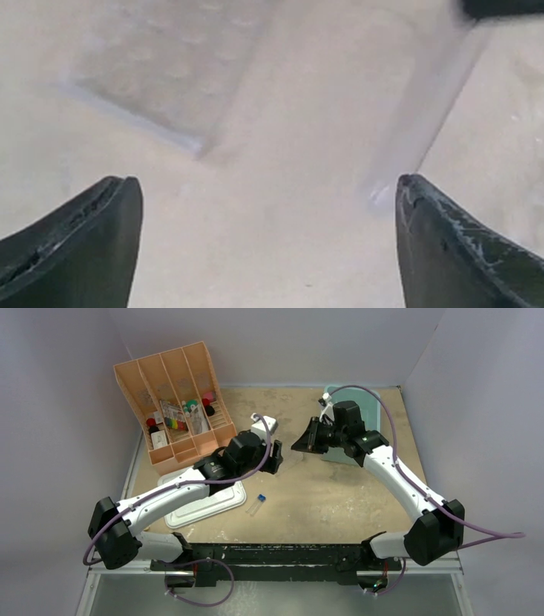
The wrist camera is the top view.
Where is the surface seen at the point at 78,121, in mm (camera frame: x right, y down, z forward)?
(-98, -17, 339)

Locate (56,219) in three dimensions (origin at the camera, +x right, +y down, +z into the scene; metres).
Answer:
(-0.036, 0.011, 0.113)

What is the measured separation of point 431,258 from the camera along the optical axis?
0.115 metres

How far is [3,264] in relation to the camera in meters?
0.094

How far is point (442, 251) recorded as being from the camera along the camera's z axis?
0.106 m

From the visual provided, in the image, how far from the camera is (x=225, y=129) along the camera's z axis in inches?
13.78

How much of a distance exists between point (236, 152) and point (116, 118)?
0.065m

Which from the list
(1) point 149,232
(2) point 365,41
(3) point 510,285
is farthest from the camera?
(2) point 365,41

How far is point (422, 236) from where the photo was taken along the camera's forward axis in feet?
0.395

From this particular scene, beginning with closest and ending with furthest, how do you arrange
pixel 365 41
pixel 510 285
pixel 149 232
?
1. pixel 510 285
2. pixel 149 232
3. pixel 365 41

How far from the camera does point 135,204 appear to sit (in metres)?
0.147

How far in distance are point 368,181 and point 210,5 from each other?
0.422 ft

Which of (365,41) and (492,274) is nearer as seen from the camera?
(492,274)

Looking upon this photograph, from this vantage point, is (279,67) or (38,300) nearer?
(38,300)

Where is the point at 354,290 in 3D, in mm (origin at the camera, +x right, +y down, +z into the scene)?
(44, 70, 352)

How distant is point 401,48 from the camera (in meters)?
0.369

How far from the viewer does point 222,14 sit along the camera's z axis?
356 mm

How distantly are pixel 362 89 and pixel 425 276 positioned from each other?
25.2cm

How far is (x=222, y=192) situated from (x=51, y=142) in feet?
0.294

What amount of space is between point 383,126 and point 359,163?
0.082 feet

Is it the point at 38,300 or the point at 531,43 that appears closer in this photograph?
the point at 38,300

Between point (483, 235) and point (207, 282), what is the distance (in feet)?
0.817

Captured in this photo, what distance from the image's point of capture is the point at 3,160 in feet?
1.091
